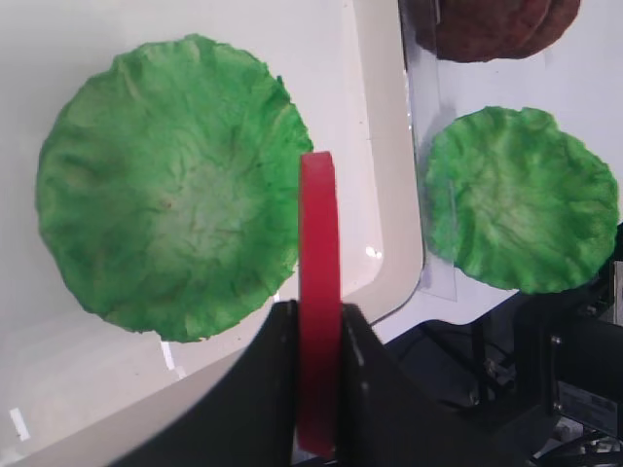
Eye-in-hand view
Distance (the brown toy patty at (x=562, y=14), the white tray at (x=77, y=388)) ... 27.7 cm
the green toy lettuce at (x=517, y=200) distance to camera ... 29.5 cm
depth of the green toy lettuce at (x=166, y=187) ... 18.7 cm
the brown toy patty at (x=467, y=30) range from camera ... 25.0 cm
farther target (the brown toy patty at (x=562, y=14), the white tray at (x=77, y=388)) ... The brown toy patty
